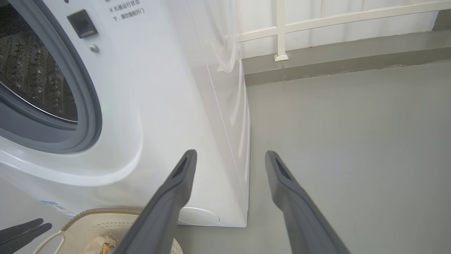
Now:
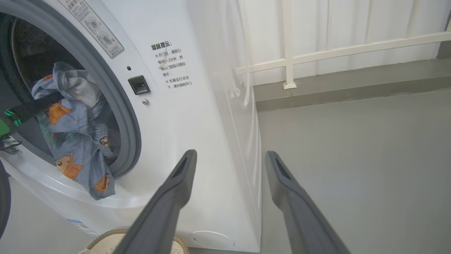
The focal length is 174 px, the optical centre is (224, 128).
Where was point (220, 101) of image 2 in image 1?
[189, 41]
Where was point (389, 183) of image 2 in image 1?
[380, 155]
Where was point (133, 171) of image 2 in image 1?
[99, 144]
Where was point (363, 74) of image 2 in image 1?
[358, 46]
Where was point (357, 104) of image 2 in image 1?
[350, 77]
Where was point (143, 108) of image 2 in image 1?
[92, 58]
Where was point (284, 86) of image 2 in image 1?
[276, 58]
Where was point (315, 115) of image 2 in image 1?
[307, 89]
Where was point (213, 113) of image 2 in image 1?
[179, 57]
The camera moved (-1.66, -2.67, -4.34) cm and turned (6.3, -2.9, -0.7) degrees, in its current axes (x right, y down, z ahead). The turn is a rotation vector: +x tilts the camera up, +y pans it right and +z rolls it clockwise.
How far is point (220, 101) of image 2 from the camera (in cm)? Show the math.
Same point in image 1: (189, 41)
Lens distortion: small
With the camera's turn undone = (189, 41) rotated by (-6.3, 2.9, 0.7) degrees = (200, 64)
Parallax in y = 64 − 101 = -37 px
Pixels from centre = 64 − 128 = -64 px
Depth = (focal length × move down − pixels from centre × move ahead) / parallax = (174 × (-2.67) − (-64) × (-4.34)) / (-37) = (-464.58 − 277.76) / (-37) = -742.34 / (-37) = 20.1 cm
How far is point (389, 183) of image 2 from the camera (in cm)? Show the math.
Same point in image 1: (380, 155)
Lens distortion: too large to triangulate
Depth by eye ≈ 47.7 cm
